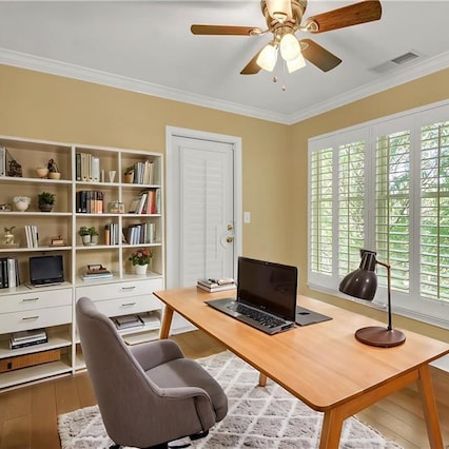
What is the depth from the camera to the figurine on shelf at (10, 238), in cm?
255.1
